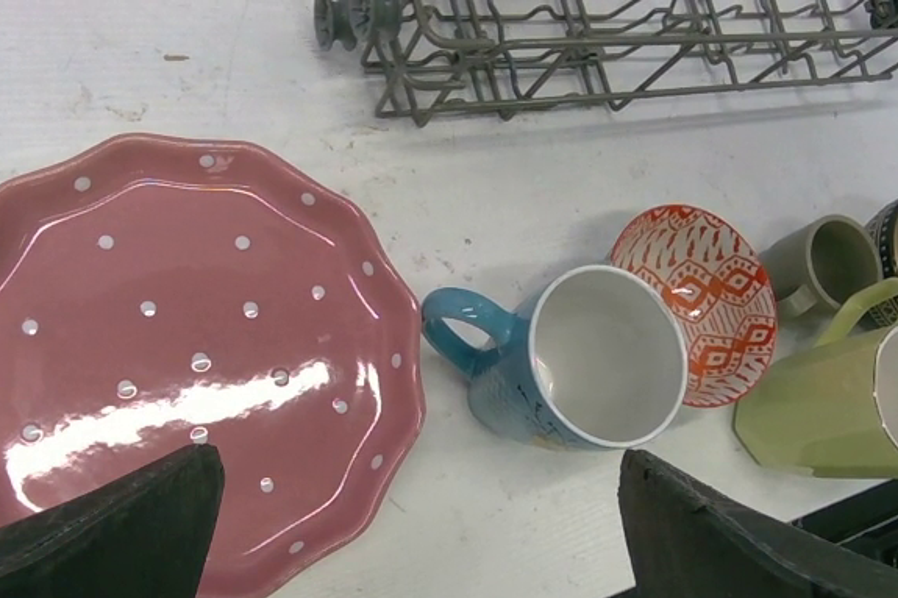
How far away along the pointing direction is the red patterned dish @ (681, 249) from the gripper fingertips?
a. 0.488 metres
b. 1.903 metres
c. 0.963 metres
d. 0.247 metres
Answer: d
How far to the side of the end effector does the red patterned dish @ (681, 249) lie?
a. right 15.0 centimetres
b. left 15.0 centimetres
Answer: a
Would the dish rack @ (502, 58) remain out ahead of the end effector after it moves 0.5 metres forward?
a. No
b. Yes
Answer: a
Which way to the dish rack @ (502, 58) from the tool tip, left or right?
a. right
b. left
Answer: a
